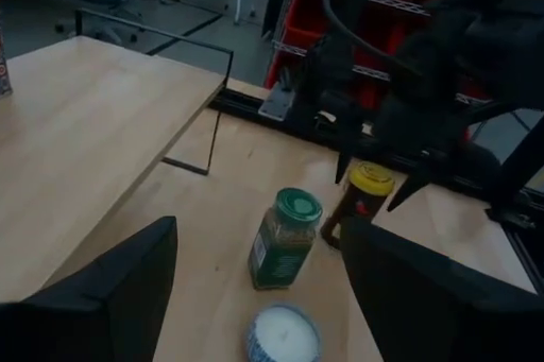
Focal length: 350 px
> Drawing a vertical line through the green-lidded jar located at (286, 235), how many of the yellow lid located at (371, 177) and the green-lidded jar lie strictly to its right in the picture: one or none? Answer in JSON.
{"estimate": "one"}
> In image pixels, stepping by dx = x of the green-lidded jar minus x of the yellow lid located at (371, 177) moves you which way, left or right? Answer in JSON.
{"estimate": "left"}
